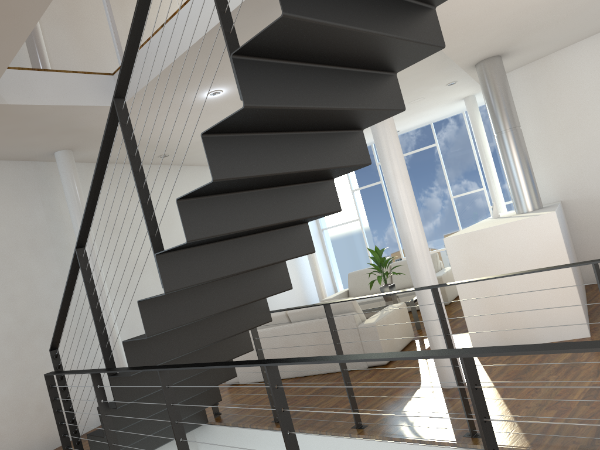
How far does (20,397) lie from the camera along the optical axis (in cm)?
402

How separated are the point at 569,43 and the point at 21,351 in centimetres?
534

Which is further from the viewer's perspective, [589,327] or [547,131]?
[547,131]

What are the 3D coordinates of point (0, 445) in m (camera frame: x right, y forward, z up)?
(-2.20, 3.81, -1.52)

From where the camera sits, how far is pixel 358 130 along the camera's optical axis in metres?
2.39

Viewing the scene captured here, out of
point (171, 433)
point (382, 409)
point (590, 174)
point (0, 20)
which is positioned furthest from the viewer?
point (590, 174)

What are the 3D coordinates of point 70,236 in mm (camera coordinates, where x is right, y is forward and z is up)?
(-2099, 4752, 20)

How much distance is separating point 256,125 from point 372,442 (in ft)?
5.81

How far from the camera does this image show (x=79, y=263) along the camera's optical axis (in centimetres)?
262

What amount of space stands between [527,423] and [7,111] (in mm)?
3547

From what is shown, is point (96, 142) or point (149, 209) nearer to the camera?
point (149, 209)

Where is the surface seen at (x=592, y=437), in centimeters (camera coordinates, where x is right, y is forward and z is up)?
(117, 208, -80)

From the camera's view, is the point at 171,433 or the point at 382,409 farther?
the point at 171,433

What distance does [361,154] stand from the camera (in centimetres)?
237

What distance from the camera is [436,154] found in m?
8.07

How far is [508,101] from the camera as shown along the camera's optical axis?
4411 mm

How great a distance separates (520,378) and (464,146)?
5514 mm

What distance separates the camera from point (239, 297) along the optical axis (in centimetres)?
265

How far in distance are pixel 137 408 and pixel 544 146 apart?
432 cm

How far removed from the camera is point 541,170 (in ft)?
16.7

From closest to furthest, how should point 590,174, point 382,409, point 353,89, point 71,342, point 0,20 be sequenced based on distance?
point 353,89, point 0,20, point 382,409, point 71,342, point 590,174

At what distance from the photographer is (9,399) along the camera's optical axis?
395 centimetres

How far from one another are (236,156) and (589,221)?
4220 millimetres
